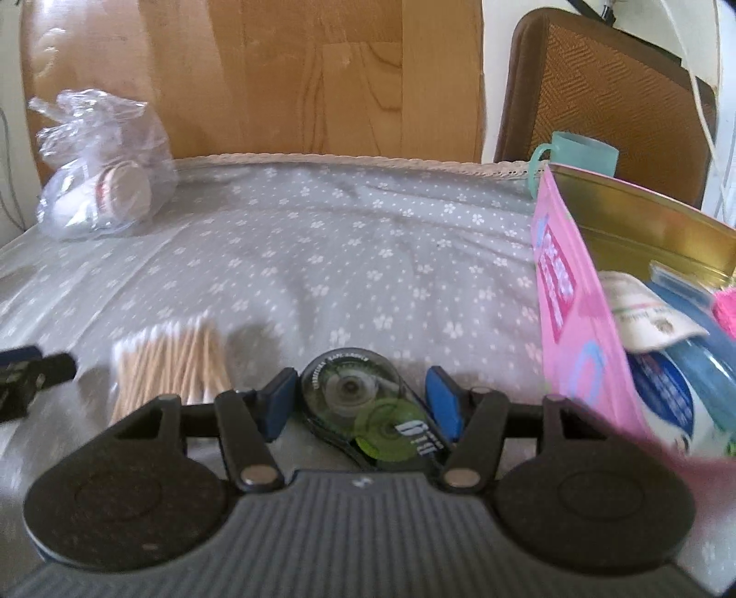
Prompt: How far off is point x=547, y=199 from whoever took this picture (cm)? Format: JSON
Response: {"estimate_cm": 22.9}

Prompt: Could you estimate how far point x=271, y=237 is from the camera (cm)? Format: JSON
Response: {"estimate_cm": 30.1}

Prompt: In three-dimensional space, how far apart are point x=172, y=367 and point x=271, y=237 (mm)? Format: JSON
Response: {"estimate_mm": 179}

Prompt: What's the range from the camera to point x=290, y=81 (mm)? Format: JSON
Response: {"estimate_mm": 327}

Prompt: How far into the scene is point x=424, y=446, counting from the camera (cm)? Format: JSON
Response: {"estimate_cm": 10.8}

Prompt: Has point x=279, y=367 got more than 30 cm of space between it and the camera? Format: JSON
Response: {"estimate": false}

